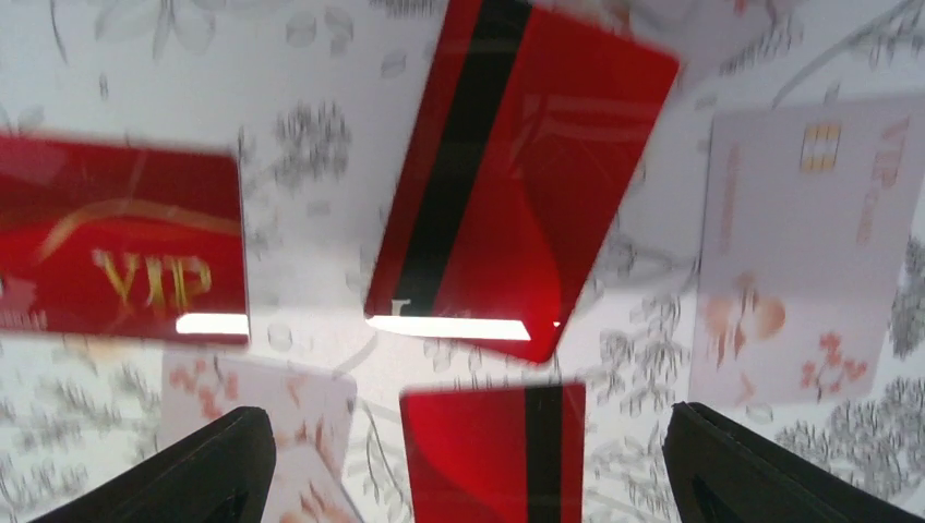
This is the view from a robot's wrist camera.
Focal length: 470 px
To center on the pale VIP card at (817, 168), the arm must translate right.
The gripper's remaining advance to be level with the red VIP card at (123, 242) is 3.5 centimeters.
Measured sideways from the fingers, the position of the red VIP card at (123, 242) is 9.0 centimeters left.
